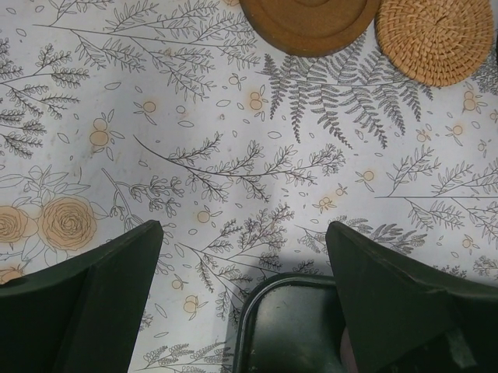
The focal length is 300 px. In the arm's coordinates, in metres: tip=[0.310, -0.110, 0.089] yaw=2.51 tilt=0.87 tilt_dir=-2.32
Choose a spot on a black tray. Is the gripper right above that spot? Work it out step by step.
Black tray: at (291, 326)
Where the gripper would land: (230, 213)
Gap right in the picture ≈ 0.048 m
Gap up in the picture ≈ -0.091 m
Picture right, in the arm's axes = (cos(yaw), sin(yaw)) = (cos(2.51), sin(2.51)) = (-0.807, 0.590)
Picture up, in the arm's axes = (-sin(yaw), cos(yaw)) = (-0.590, -0.807)
Move = gap right × picture right + gap up × picture up = 0.048 × (-0.807, 0.590) + (-0.091) × (-0.590, -0.807) = (0.015, 0.102) m
Target = tip + move = (0.310, -0.110) + (0.015, 0.102) = (0.325, -0.008) m
Length of the move = √(0.015² + 0.102²) = 0.103 m
Lined up (within 0.02 m)? 0.103 ≥ 0.02, so no
